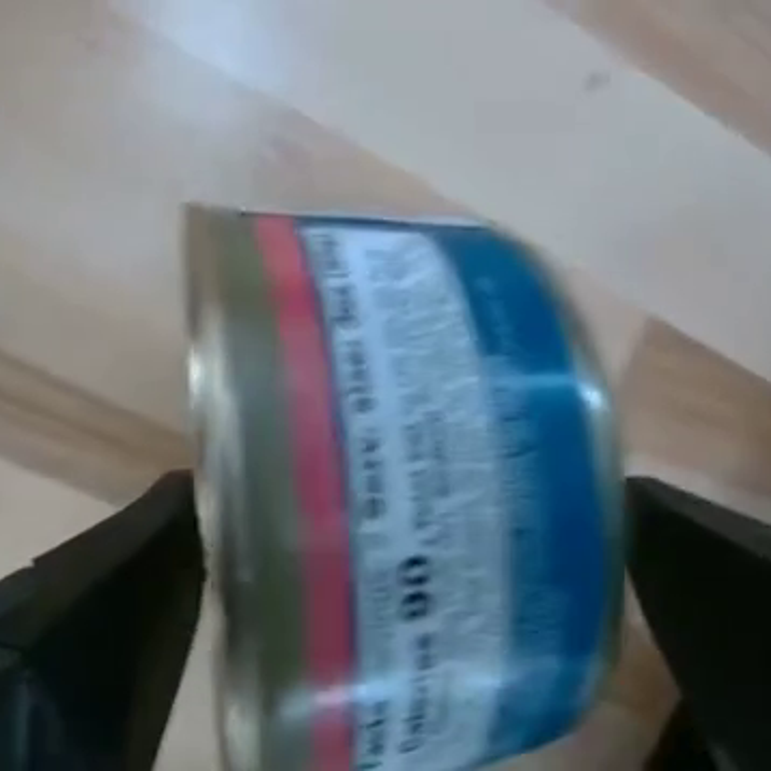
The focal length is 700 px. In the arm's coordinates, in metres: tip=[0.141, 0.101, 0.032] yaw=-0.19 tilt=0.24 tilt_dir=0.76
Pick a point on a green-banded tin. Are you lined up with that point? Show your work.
Green-banded tin: at (408, 477)
Going straight down, the gripper lands at: (426, 507)
Error right in the picture ≈ -0.010 m
Error up in the picture ≈ 0.013 m
Picture right, in the arm's axes = (cos(yaw), sin(yaw)) = (cos(-0.19), sin(-0.19)) = (0.982, -0.189)
Picture up, in the arm's axes = (-sin(yaw), cos(yaw)) = (0.189, 0.982)
Move = error right · picture right + error up · picture up = -0.010 · (0.982, -0.189) + 0.013 · (0.189, 0.982) = (-0.007, 0.015) m
Goal = tip + move = (0.141, 0.101) + (-0.007, 0.015) = (0.134, 0.116) m
Distance to move = √((-0.007)² + 0.015²) = 0.017 m
Lined up (within 0.02 m)? 0.017 < 0.02, so yes
